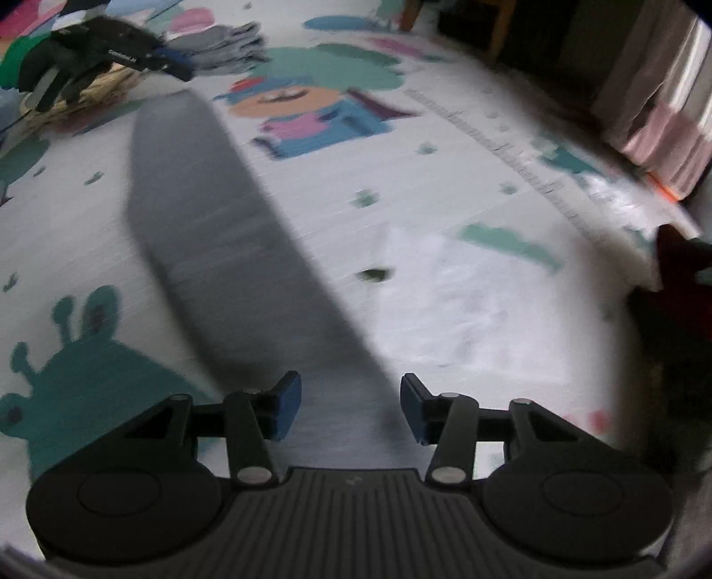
camera to the surface at column 550, row 259 distance pls
I need it in cm. Just the number.
30.7
camera to the surface at column 396, row 404 distance pls
I need it in cm. Just the number.
20.8
camera to the surface at column 96, row 276 distance pls
I need it in cm. Just the number.
22.4
camera to the surface at column 120, row 376 distance pls
I need it in cm. Just the number.
18.7
